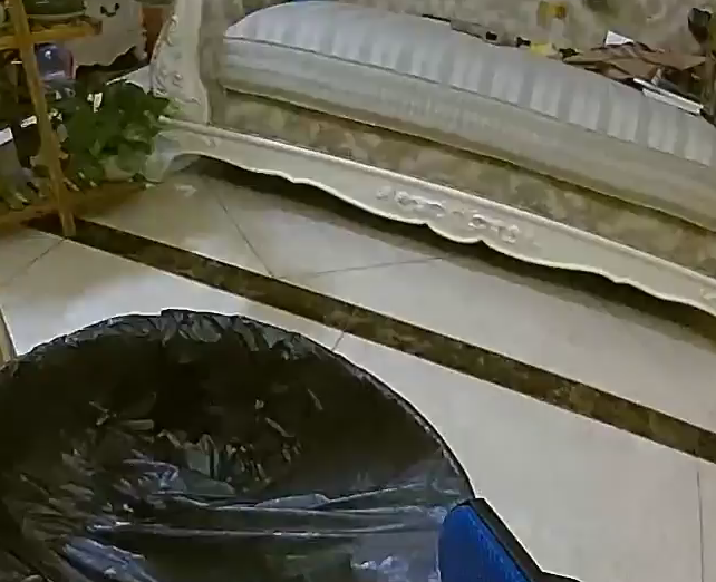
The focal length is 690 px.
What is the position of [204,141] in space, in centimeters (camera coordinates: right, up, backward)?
(-37.6, 38.1, -168.0)

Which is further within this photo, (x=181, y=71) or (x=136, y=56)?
(x=136, y=56)

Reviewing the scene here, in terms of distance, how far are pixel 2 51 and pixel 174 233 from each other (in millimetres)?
582

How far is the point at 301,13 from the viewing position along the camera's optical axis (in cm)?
158.8

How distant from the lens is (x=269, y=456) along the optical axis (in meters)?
0.415

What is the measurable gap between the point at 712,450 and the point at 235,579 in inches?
49.85

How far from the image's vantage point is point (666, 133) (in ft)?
4.503

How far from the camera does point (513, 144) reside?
4.778 feet

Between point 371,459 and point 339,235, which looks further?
point 339,235

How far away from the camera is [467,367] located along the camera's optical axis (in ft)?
4.460

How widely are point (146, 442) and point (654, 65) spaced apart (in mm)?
1532

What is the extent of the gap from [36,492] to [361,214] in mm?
1490

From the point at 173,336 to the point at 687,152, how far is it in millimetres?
1318

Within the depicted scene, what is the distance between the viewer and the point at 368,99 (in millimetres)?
1504

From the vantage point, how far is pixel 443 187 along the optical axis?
1588 mm

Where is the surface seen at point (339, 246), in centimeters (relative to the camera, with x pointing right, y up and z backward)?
(-4.3, 10.4, -164.6)

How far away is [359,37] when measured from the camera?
151.2 centimetres

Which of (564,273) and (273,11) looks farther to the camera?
(564,273)

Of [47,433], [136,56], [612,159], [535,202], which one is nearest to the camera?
[47,433]

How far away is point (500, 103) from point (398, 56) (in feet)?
0.813

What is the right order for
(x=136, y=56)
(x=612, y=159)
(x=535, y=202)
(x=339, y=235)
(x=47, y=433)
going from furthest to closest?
(x=136, y=56) > (x=339, y=235) > (x=535, y=202) > (x=612, y=159) > (x=47, y=433)

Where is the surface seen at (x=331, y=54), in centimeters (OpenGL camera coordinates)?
(-3.9, 53.0, -149.2)

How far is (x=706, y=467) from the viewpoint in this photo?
122.8cm
